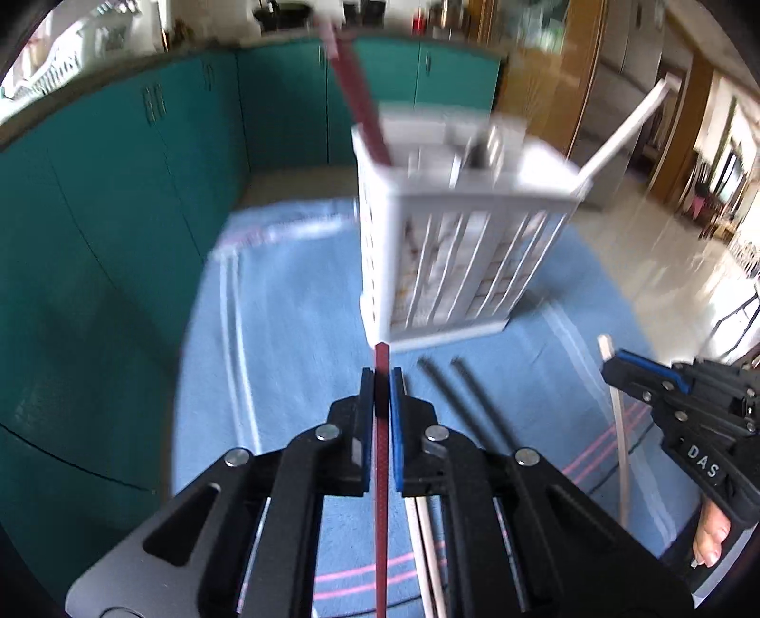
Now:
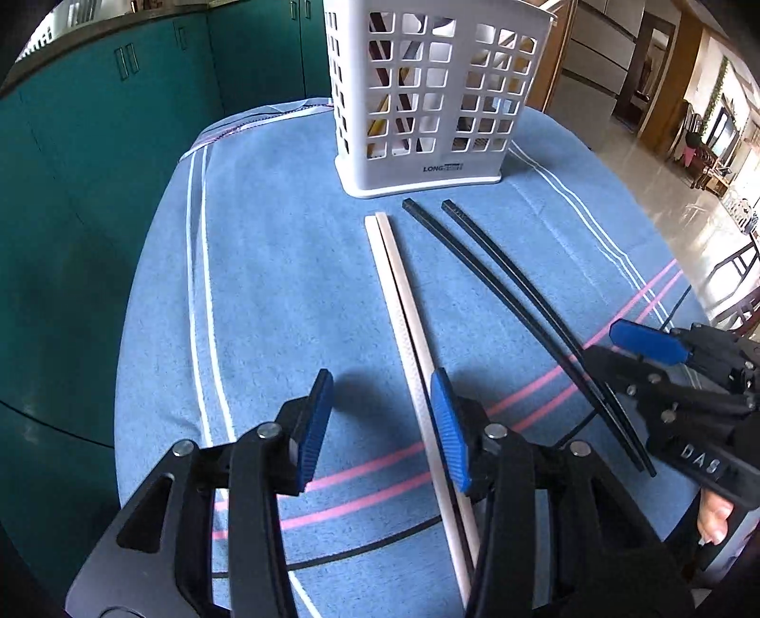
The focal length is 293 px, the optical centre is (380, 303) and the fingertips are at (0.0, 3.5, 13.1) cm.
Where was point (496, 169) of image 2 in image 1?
[503, 319]
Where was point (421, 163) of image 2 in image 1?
[437, 326]
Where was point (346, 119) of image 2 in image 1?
[375, 298]
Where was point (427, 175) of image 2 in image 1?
[442, 333]
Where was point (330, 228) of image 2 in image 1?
[355, 385]
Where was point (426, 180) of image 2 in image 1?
[439, 334]
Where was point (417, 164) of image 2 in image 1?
[434, 327]
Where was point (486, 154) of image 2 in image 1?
[497, 311]
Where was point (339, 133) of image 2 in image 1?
[368, 304]
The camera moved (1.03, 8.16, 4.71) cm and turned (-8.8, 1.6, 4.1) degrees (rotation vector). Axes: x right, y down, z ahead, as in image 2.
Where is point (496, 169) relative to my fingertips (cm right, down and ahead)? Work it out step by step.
In image 1: (503, 319)
Lens distortion: too large to triangulate
Depth by eye ≈ 21.8 cm
Right of the camera ≈ 9.9 cm
Down from the camera ≈ -11.4 cm
Offset = (right, down, depth) − fingertips = (9.9, -11.4, 21.8) − (0.0, 3.5, 13.1) = (9.9, -14.9, 8.7) cm
Between the fingers? no
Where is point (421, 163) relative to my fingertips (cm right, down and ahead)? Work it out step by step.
In image 1: (437, 326)
Lens distortion: too large to triangulate
Depth by eye ≈ 19.5 cm
Right of the camera ≈ 3.0 cm
Down from the camera ≈ -10.2 cm
Offset = (right, down, depth) − fingertips = (3.0, -10.2, 19.5) − (0.0, 3.5, 13.1) = (3.0, -13.7, 6.4) cm
Between the fingers? no
